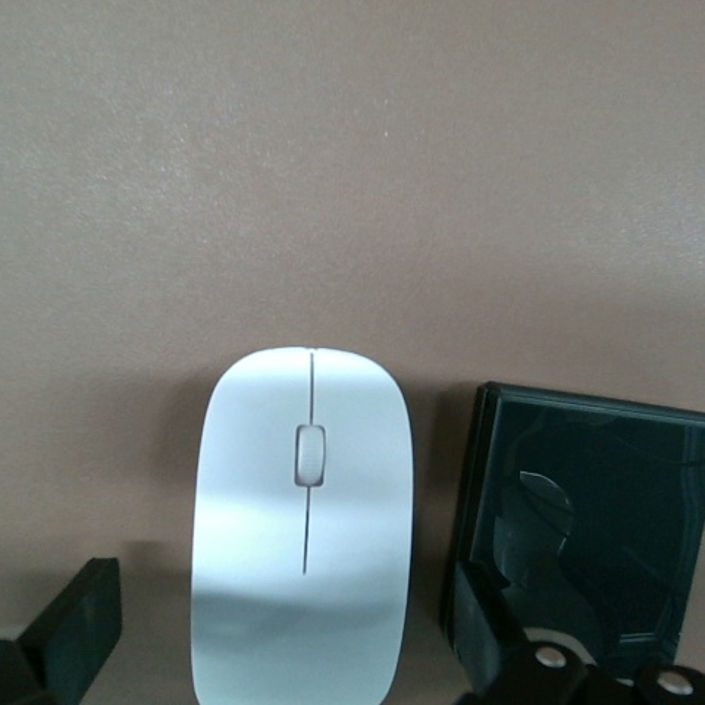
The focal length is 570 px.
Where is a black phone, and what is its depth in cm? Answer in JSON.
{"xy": [592, 514], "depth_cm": 16.0}
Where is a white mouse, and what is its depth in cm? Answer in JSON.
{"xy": [303, 523], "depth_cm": 15.0}
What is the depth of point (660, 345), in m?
0.178
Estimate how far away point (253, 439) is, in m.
0.150
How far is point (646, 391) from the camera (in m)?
0.179
